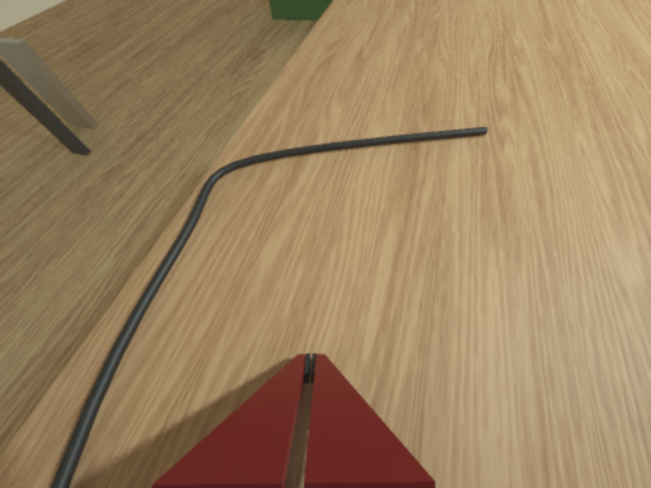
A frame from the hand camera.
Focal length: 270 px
What's the camera depth reading for the spot at pixel (165,245)?
Answer:
18.6 cm, roughly.
closer to camera: the spot at pixel (560,252) or the spot at pixel (293,66)?
Answer:
The spot at pixel (560,252).
Can you tell how far the spot at pixel (136,200) is from the camera?
Answer:
Close to 134.7 cm.
Kindly provide the distance between the spot at pixel (165,245) and the spot at pixel (293,66).
Answer:
Roughly 25.6 cm.
The spot at pixel (519,289) vs the spot at pixel (525,186): is the first one farther from the camera? (yes/no)
Answer:
No
From this vantage point, how far off is the spot at pixel (143,362)?
Answer:
Maybe 14.5 cm.
Estimate, in the real 3D scene, the distance from the spot at pixel (136,200) to the spot at pixel (519,289).
Answer:
That's roughly 162.1 cm.
What's the spatial distance between the spot at pixel (560,252) and the spot at pixel (143,362)?
Answer:
Roughly 24.9 cm.
